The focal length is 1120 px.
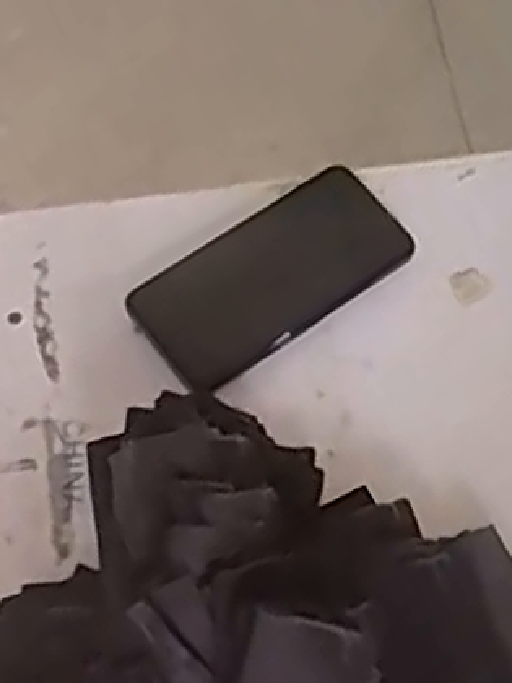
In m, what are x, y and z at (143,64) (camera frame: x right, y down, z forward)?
(-0.182, -0.452, 1.872)

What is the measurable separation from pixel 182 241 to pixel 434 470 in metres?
0.206

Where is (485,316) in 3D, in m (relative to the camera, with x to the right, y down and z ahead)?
(0.139, -0.015, 0.673)

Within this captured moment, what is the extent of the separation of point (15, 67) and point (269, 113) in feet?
1.351

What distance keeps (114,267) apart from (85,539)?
16.7 centimetres

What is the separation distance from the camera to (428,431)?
644 mm

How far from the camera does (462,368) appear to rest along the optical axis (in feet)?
2.169

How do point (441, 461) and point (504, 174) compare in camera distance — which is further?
point (504, 174)

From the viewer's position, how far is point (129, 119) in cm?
180.4

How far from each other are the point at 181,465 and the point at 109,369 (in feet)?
0.463

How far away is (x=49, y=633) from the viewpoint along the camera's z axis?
0.564m

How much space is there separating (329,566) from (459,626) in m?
0.072

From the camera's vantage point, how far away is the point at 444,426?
64.6 cm

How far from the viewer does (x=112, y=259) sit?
26.96 inches

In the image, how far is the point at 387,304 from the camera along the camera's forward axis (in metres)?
0.674

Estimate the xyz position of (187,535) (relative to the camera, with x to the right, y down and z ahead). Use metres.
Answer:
(-0.032, 0.093, 0.530)

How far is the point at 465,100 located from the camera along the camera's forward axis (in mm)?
1798

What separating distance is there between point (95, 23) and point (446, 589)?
1.523 m

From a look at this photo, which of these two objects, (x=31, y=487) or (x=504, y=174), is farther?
(x=504, y=174)

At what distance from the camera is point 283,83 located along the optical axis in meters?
1.868
